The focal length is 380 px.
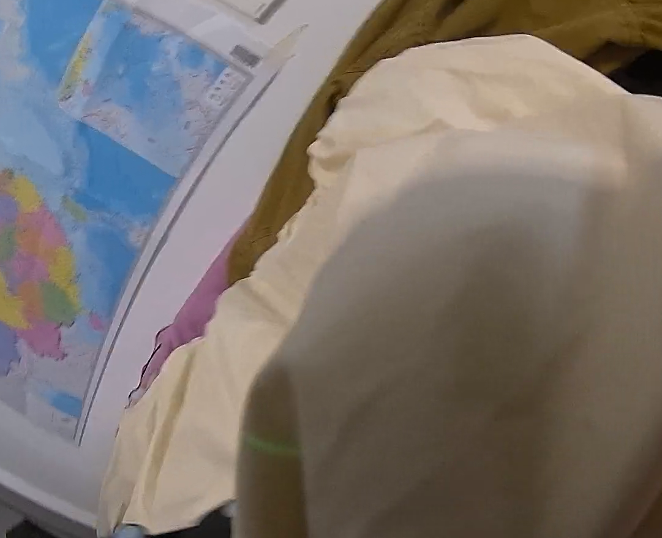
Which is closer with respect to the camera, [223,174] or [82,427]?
[223,174]

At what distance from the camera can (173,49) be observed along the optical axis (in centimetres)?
25.8

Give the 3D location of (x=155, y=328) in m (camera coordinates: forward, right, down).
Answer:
(0.473, -0.241, 0.071)

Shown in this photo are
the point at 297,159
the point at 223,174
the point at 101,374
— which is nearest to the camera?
the point at 297,159

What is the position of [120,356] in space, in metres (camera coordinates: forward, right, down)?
(0.511, -0.329, 0.119)

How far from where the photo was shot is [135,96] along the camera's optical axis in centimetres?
28.1

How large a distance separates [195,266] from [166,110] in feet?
0.614

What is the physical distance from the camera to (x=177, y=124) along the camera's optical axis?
0.992 ft

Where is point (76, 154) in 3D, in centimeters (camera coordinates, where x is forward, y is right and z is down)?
(30.9, -25.7, -13.0)

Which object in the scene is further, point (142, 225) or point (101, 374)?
point (101, 374)

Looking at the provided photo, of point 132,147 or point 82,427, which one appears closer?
point 132,147

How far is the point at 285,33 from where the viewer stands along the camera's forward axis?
10.38 inches

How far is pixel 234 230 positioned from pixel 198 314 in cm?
11.9

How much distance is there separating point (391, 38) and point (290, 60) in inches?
4.35

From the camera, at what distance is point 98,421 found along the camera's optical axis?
62.5 centimetres

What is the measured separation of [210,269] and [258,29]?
0.861 feet

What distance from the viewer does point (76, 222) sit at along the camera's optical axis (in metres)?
0.364

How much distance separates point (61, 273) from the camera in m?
0.418

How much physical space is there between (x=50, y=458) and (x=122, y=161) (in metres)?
0.959

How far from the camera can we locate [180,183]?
34.5 centimetres

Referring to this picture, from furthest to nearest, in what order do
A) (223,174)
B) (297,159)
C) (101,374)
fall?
(101,374) → (223,174) → (297,159)

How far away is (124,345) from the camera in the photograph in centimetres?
49.6

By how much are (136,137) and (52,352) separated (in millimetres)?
440
